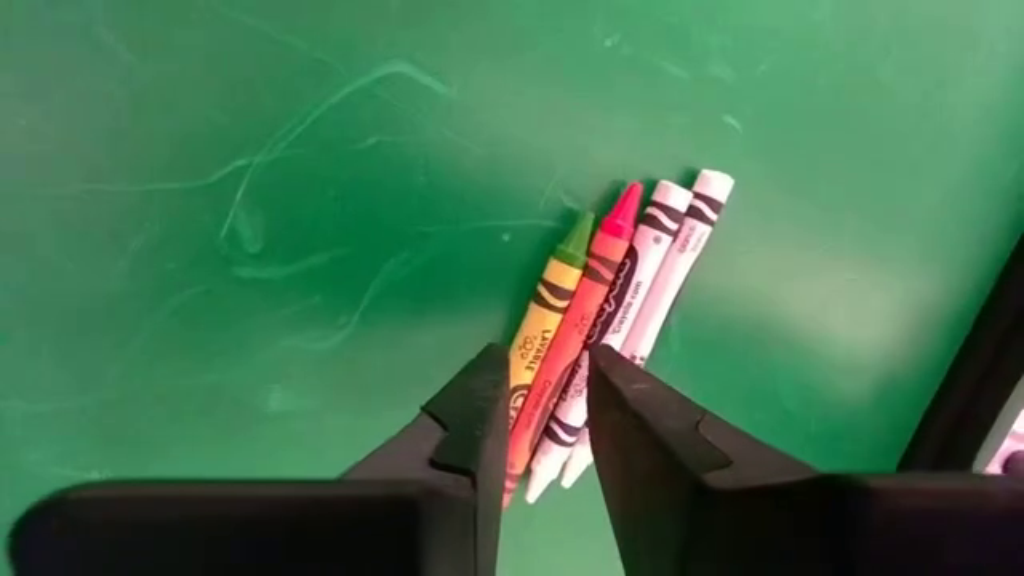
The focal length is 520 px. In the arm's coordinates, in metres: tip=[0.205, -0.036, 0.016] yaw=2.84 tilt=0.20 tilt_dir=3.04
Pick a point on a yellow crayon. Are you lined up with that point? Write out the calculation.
Yellow crayon: at (556, 287)
Spot straight below the gripper: (535, 334)
Offset right in the image ≈ 0.006 m
Offset up in the image ≈ 0.011 m
Image right, in the arm's axes = (cos(yaw), sin(yaw)) = (cos(2.84), sin(2.84)) = (-0.955, 0.297)
Image up, in the arm's axes = (-sin(yaw), cos(yaw)) = (-0.297, -0.955)
Move = offset right · image right + offset up · image up = 0.006 · (-0.955, 0.297) + 0.011 · (-0.297, -0.955) = (-0.009, -0.009) m
Goal = tip + move = (0.205, -0.036) + (-0.009, -0.009) = (0.196, -0.045) m
Length of the move = √((-0.009)² + (-0.009)²) = 0.013 m
Lined up (within 0.02 m)? 0.013 < 0.02, so yes
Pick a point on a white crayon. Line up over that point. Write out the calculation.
White crayon: at (712, 186)
Spot straight below the gripper: (535, 334)
Offset right in the image ≈ 0.048 m
Offset up in the image ≈ 0.034 m
Image right, in the arm's axes = (cos(yaw), sin(yaw)) = (cos(2.84), sin(2.84)) = (-0.955, 0.297)
Image up, in the arm's axes = (-sin(yaw), cos(yaw)) = (-0.297, -0.955)
Move = offset right · image right + offset up · image up = 0.048 · (-0.955, 0.297) + 0.034 · (-0.297, -0.955) = (-0.056, -0.018) m
Goal = tip + move = (0.205, -0.036) + (-0.056, -0.018) = (0.149, -0.054) m
Length of the move = √((-0.056)² + (-0.018)²) = 0.059 m
Lined up already (within 0.02 m)? 0.059 ≥ 0.02, so no
